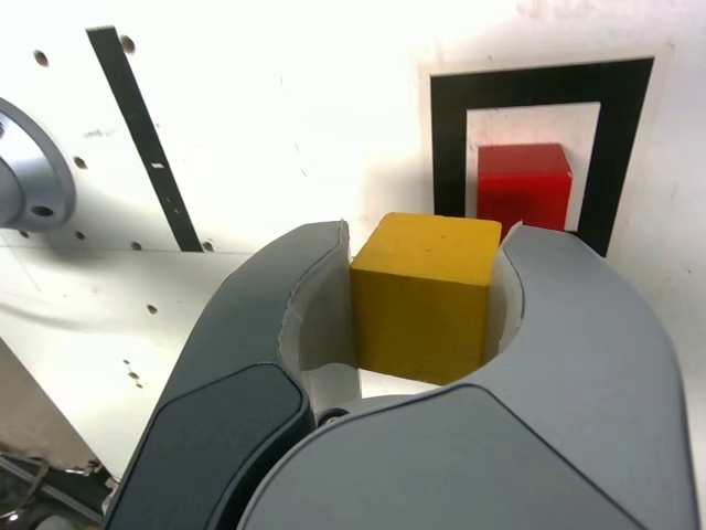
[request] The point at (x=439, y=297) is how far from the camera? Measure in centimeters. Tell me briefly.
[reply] 10.8 centimeters from the camera.
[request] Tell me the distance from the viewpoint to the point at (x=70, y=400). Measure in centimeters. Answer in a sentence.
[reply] That's 51.4 centimeters.
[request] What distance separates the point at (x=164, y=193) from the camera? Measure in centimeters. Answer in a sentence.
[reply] Its depth is about 29.6 centimeters.
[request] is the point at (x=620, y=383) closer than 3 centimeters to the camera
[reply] nope
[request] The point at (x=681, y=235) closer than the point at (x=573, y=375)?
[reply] nope
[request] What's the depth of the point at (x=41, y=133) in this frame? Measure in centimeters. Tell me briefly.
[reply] 28.8 centimeters or so.
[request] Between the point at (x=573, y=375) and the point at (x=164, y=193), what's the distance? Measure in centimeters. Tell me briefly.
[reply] Around 29.0 centimeters, point to point.
